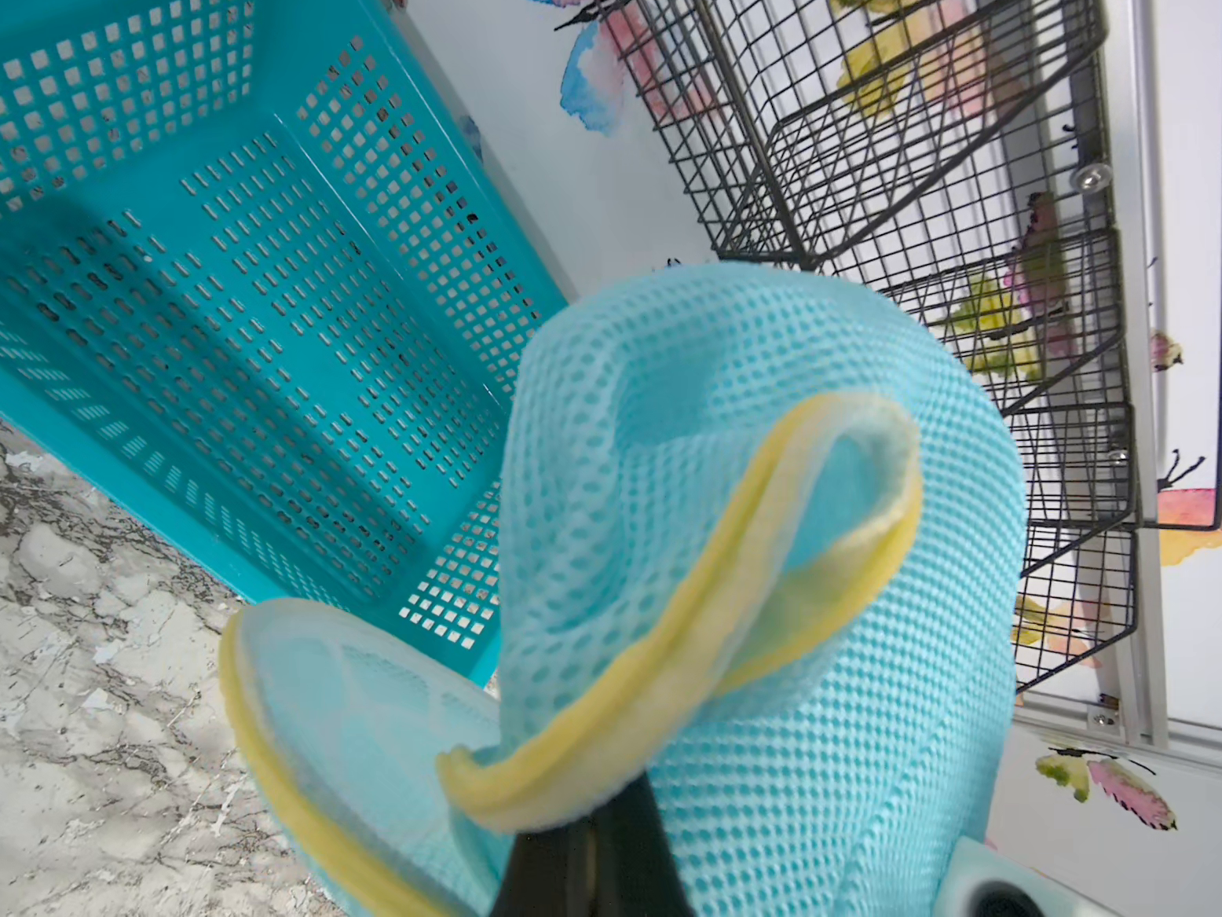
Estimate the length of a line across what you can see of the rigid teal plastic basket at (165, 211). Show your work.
Actual size ≈ 26.7 cm
Opposite edges: (73, 468), (396, 34)
Size in the image = √((396 - 73)² + (468 - 34)²) = 541 px
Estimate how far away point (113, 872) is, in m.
0.285
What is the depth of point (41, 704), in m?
0.270
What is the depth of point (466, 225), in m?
0.363
